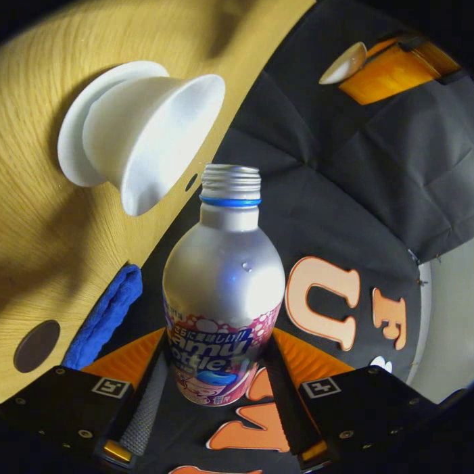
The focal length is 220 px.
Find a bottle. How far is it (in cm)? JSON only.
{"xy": [224, 276], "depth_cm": 8.7}
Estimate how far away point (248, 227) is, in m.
0.096
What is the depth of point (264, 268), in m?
0.092
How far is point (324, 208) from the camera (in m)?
0.706
